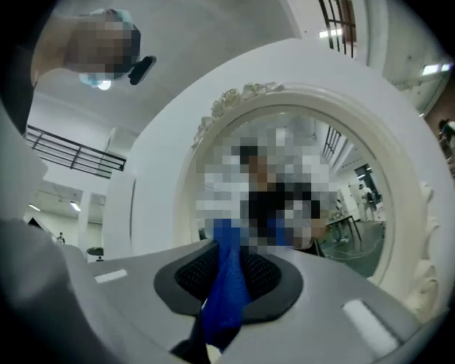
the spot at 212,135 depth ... 32.6 centimetres
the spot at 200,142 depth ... 32.5 centimetres
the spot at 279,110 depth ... 24.8 centimetres
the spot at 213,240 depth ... 9.7 centimetres
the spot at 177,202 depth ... 31.2 centimetres
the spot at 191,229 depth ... 31.1 centimetres
